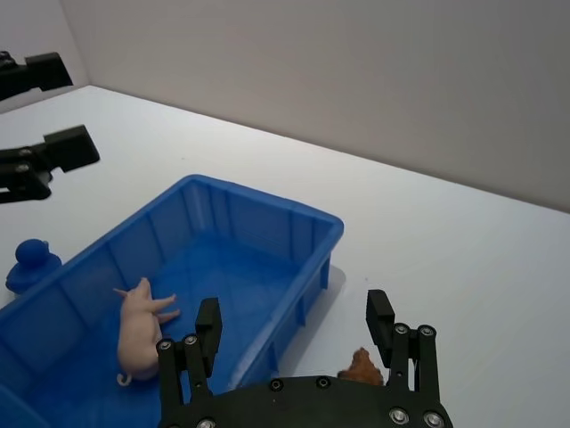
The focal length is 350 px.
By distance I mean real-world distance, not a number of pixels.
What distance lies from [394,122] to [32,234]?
0.481 m

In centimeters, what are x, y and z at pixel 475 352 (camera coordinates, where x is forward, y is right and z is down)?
(28.6, 15.8, 11.4)

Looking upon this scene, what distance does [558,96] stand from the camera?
1.202 feet

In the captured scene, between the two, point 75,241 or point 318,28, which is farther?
point 318,28

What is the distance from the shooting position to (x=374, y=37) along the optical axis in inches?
17.01

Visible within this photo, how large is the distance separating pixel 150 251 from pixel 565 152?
1.515ft

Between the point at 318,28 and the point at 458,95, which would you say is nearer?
the point at 458,95

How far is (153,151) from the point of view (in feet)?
1.859

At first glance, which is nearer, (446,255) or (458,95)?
(446,255)

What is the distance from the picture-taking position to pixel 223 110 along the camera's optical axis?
639mm

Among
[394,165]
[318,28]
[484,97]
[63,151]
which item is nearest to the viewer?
[63,151]

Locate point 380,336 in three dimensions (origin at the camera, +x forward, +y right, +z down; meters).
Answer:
(0.155, 0.043, 0.054)

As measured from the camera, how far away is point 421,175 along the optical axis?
19.24 inches

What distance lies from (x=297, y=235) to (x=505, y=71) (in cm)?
29.2

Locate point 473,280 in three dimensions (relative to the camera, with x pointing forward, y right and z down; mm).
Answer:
(344, 188, 65)

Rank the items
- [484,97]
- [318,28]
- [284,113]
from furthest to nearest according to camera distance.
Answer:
[284,113], [318,28], [484,97]

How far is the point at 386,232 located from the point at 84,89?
74.9 centimetres

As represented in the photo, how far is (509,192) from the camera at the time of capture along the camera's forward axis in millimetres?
448

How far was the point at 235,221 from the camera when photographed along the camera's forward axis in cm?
37.0

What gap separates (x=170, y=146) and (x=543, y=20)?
504mm

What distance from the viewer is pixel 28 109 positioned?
0.714 m

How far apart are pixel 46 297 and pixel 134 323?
66 millimetres

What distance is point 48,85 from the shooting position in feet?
0.684
